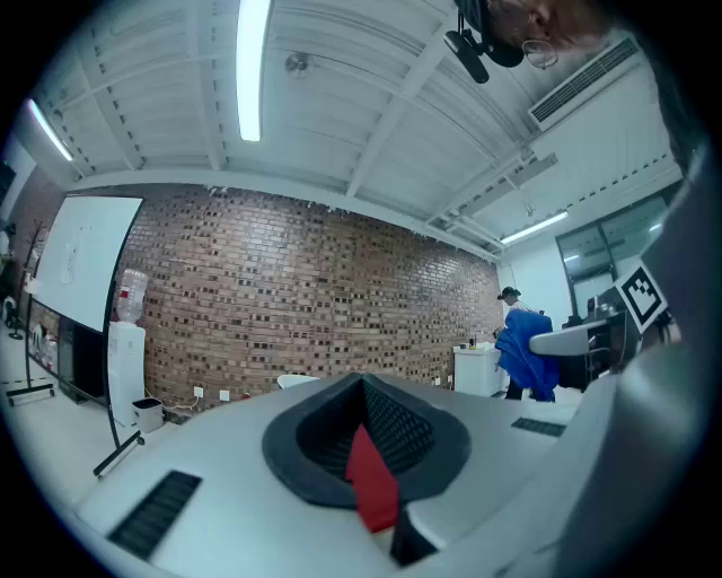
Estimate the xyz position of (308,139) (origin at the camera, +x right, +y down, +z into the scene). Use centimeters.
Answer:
(-61.3, -170.1, 160.5)

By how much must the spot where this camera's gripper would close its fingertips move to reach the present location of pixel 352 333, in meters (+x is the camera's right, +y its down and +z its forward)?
(-0.100, 0.479, 1.705)

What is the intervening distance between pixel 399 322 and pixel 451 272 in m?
1.472

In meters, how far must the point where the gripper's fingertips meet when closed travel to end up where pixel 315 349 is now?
1.679

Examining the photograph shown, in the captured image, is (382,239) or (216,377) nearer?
(216,377)

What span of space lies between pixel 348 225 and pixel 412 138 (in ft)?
4.369

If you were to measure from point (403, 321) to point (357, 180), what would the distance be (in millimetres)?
1934

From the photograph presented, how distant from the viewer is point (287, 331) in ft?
5.087

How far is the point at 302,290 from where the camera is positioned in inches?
67.42

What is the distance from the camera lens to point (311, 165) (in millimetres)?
1970

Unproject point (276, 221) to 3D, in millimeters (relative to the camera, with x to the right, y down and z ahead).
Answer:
(-957, -716, 1777)

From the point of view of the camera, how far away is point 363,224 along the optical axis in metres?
2.251

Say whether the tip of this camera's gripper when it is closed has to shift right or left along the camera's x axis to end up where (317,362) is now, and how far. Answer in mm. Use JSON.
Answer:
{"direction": "left", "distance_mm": 439}

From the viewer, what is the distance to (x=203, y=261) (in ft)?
4.471

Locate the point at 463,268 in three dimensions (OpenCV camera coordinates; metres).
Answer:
(1.951, -0.315, 2.990)

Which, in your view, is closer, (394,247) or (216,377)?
(216,377)

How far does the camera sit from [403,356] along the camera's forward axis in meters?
2.002

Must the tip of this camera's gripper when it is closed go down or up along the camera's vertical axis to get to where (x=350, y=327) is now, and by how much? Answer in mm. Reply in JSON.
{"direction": "down", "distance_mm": 417}

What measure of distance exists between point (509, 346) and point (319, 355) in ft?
5.516

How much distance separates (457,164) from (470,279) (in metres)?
2.107

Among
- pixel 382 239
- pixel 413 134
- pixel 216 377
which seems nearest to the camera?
pixel 216 377

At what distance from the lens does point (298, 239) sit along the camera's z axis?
1.828m

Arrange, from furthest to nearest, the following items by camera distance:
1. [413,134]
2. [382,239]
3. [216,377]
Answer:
[382,239]
[413,134]
[216,377]

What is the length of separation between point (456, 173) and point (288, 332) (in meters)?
2.930

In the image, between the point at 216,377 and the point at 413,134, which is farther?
the point at 413,134

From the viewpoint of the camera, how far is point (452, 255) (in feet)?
9.628

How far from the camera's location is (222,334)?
1302mm
